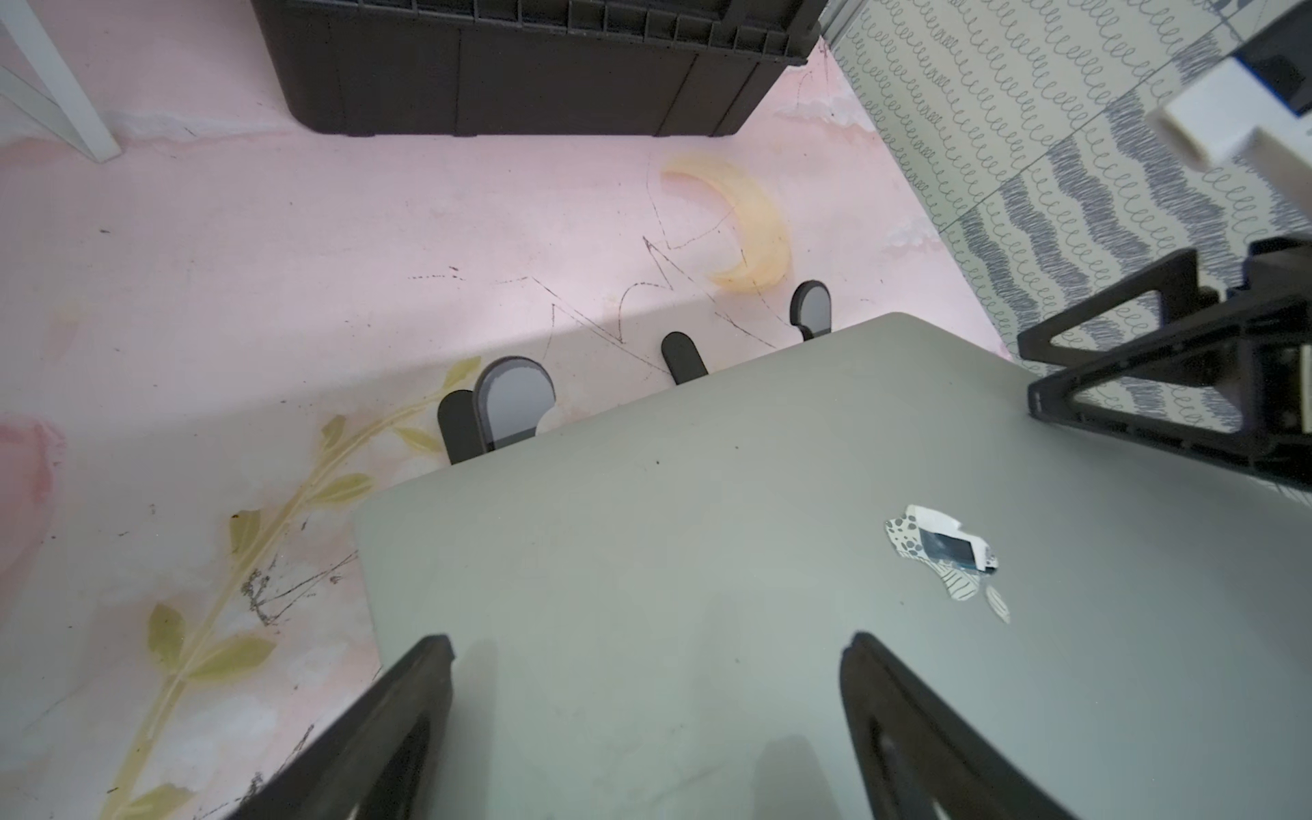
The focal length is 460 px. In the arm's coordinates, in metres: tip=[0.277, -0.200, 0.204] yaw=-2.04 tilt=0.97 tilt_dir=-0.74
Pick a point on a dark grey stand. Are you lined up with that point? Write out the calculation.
Dark grey stand: at (512, 405)
Where the gripper would land if it went straight down: (615, 656)
Offset right in the image ≈ -0.030 m
Offset up in the image ≈ 0.077 m
Image right, in the arm's axes = (cos(yaw), sin(yaw)) = (cos(-2.04), sin(-2.04)) = (-0.452, -0.892)
Image up, in the arm's axes = (-sin(yaw), cos(yaw)) = (0.892, -0.452)
Move = offset right · image right + offset up · image up = -0.030 · (-0.452, -0.892) + 0.077 · (0.892, -0.452) = (0.082, -0.008) m
Target = tip + move = (0.277, -0.200) + (0.082, -0.008) = (0.359, -0.208) m
Length of the move = √(0.082² + (-0.008)²) = 0.082 m
Lined up (within 0.02 m)? 0.082 ≥ 0.02, so no
